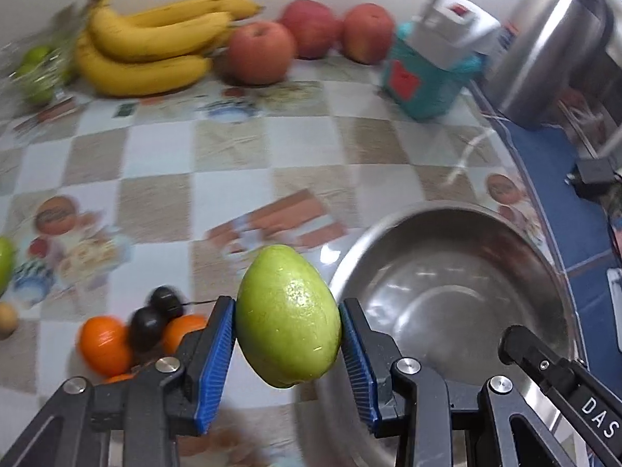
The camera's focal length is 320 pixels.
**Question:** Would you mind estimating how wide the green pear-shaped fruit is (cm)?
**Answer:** Approx. 3.6 cm

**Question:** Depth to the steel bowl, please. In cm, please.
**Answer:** Approx. 22.6 cm

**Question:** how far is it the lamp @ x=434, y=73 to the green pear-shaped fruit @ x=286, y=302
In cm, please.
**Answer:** Approx. 26.9 cm

